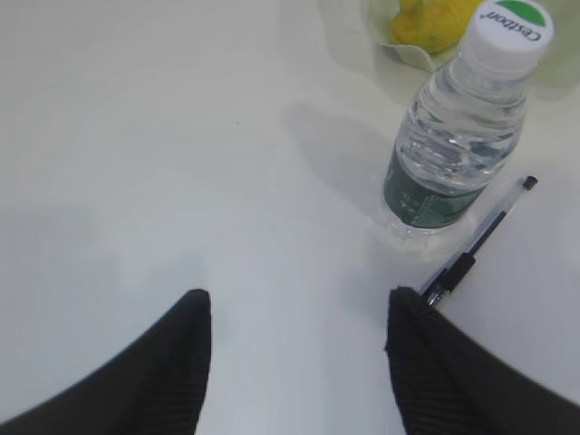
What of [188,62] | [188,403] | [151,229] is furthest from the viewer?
[188,62]

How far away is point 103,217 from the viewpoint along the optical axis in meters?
0.344

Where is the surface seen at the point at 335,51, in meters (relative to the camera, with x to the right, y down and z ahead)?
(0.040, -0.135, 0.400)

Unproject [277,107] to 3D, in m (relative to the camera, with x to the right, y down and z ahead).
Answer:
(-0.011, -0.081, 0.379)

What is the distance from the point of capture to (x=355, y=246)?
0.326m

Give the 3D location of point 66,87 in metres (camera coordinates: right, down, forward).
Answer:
(-0.199, -0.102, 0.399)

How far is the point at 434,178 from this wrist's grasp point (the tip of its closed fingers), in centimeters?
15.1

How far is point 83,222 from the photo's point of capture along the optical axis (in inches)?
13.53

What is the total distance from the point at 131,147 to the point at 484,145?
273 mm

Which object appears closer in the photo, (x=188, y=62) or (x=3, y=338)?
(x=3, y=338)

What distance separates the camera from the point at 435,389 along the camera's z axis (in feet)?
0.280

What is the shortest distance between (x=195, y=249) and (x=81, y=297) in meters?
0.085

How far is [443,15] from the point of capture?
35.2 centimetres

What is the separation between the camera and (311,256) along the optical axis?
1.065ft

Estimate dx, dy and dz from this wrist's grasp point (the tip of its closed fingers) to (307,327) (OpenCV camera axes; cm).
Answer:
(0.9, 5.4, 18.4)

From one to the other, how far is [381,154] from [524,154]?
4.29 inches

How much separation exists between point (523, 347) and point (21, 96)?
0.445 m

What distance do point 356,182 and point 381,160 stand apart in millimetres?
28

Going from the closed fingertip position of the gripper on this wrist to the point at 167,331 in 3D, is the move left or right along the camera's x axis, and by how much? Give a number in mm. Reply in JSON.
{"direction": "left", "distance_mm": 28}

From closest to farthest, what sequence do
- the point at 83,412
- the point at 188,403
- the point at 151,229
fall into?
the point at 83,412
the point at 188,403
the point at 151,229

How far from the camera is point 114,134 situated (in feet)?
1.233

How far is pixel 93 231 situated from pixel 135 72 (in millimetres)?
152

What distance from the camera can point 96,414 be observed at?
6.6 cm

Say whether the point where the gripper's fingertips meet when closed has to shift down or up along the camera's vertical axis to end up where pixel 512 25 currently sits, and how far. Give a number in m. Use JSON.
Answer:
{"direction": "up", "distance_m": 0.100}

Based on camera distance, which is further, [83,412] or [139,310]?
[139,310]

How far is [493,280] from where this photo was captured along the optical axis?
31.1 centimetres
